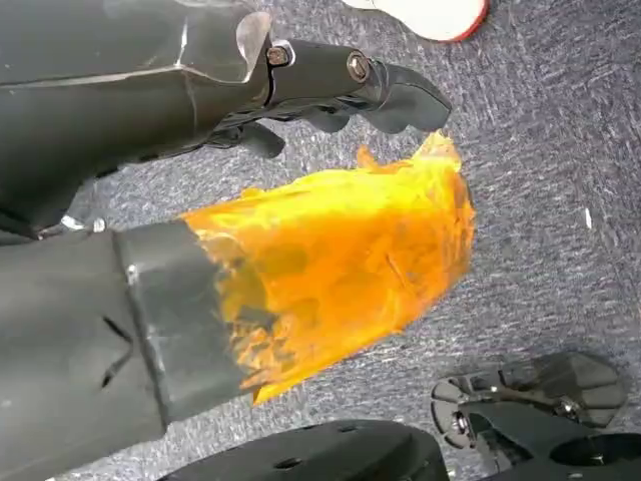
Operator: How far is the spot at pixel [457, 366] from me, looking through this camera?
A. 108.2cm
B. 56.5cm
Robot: B
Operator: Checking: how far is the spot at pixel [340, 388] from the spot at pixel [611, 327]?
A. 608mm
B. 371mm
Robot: B
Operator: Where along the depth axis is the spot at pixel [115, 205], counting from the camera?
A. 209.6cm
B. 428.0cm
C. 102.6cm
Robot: C
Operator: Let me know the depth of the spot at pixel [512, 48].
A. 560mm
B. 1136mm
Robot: A
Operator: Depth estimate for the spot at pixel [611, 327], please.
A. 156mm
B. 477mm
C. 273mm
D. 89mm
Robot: B
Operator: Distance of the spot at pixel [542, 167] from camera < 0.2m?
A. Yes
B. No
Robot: B
